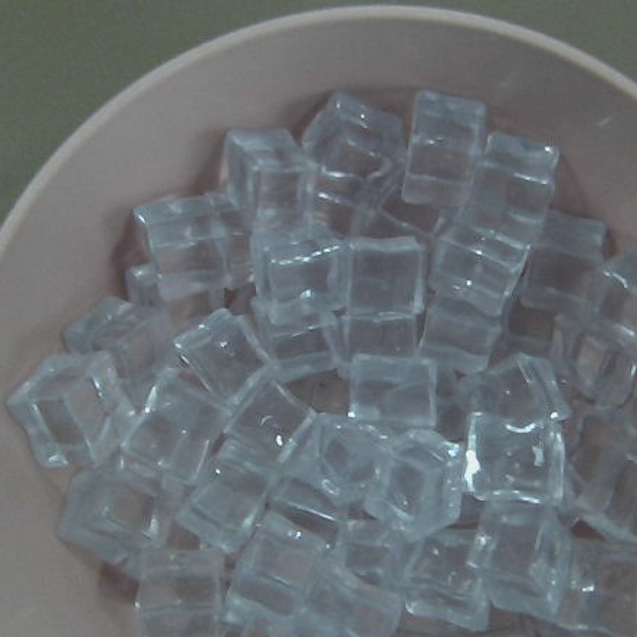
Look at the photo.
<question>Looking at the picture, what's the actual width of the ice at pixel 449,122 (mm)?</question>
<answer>21 mm.</answer>
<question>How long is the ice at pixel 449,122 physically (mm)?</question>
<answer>31 mm.</answer>
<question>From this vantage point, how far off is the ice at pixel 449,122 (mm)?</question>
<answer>191 mm.</answer>
